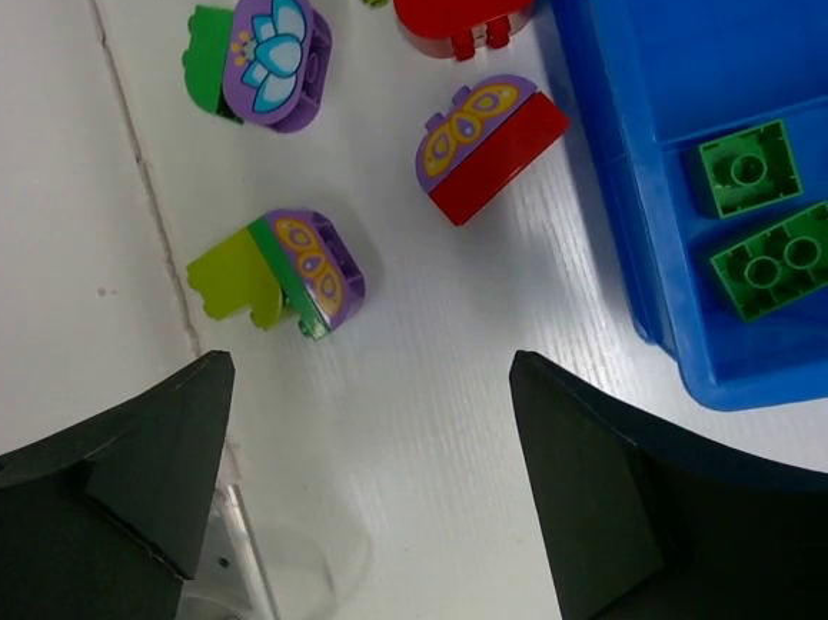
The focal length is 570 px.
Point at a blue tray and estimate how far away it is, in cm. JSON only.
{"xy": [695, 33], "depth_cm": 24.0}
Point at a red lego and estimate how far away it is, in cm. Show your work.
Location: (502, 123)
Edge pixels: (426, 192), (535, 89)
Apparent span = sqrt((535 - 426)^2 + (192 - 89)^2) = 150 px
True span: about 6.1 cm
Depth = focal length * true span / apparent span = 570 * 6.1 / 150 = 23.2 cm
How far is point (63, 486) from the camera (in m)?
0.069
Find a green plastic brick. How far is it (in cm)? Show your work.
Location: (778, 266)
Edge pixels: (766, 229), (800, 297)
Apparent span = sqrt((800 - 766)^2 + (297 - 229)^2) = 76 px
True span: about 3.0 cm
Depth = focal length * true span / apparent span = 570 * 3.0 / 76 = 22.5 cm
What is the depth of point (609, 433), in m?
0.089
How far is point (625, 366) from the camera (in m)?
0.266
